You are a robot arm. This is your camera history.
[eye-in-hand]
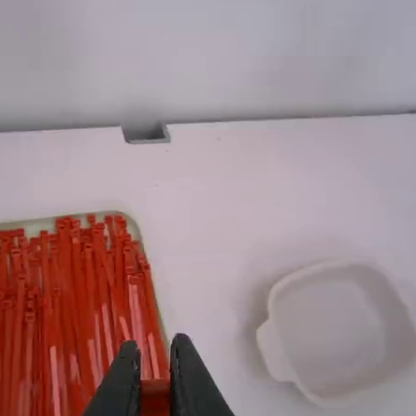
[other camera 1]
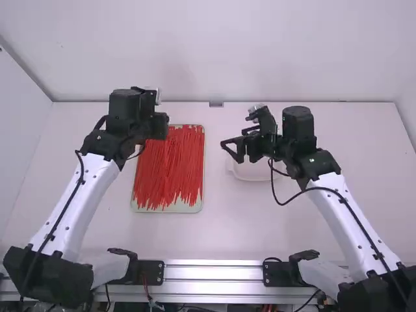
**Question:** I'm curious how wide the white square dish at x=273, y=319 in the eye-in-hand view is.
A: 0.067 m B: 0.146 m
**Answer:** B

